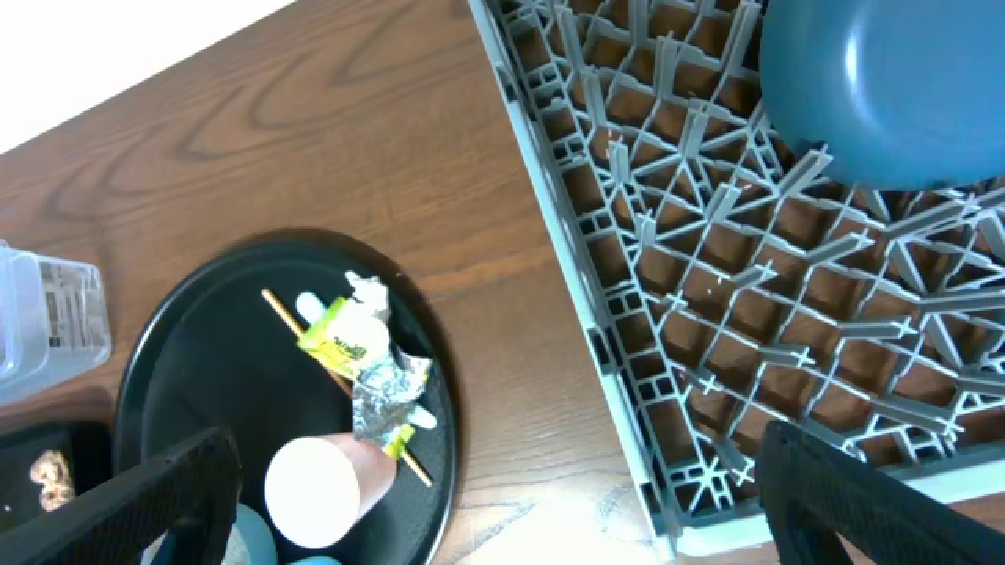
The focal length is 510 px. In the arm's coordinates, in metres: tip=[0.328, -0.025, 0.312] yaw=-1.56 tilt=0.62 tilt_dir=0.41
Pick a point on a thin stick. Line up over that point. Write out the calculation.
Thin stick: pixel (288, 319)
Going straight down, the gripper lands at: (599, 387)
Error right in the picture ≈ -0.292 m
Error up in the picture ≈ 0.050 m
Picture right, in the arm's axes = (cos(yaw), sin(yaw)) = (cos(-1.56), sin(-1.56)) = (0.011, -1.000)
Picture up, in the arm's axes = (-sin(yaw), cos(yaw)) = (1.000, 0.011)
Move = error right * picture right + error up * picture up = -0.292 * (0.011, -1.000) + 0.050 * (1.000, 0.011) = (0.047, 0.293) m
New position = tip + move = (0.328, -0.025) + (0.047, 0.293) = (0.375, 0.268) m
Length of the move = sqrt(0.047^2 + 0.293^2) = 0.297 m
Lined up already (within 0.02 m)? 0.297 >= 0.02, so no
